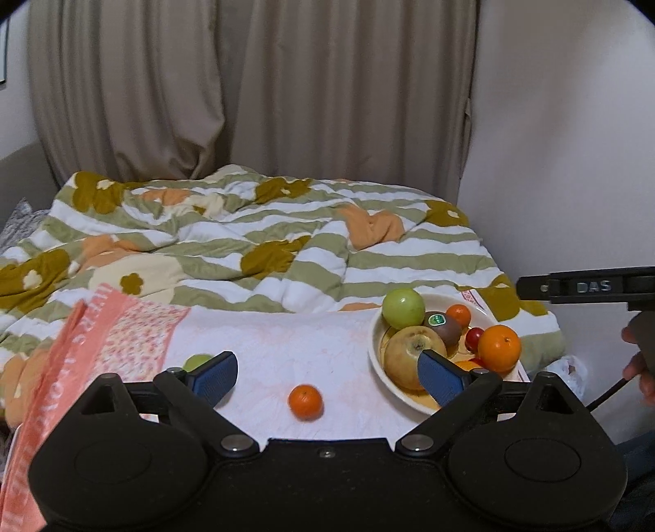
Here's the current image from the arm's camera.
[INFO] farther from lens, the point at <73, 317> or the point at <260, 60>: The point at <260, 60>
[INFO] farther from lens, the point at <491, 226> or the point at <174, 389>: The point at <491, 226>
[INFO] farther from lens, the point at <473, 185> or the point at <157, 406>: The point at <473, 185>
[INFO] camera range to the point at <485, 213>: 1131 mm
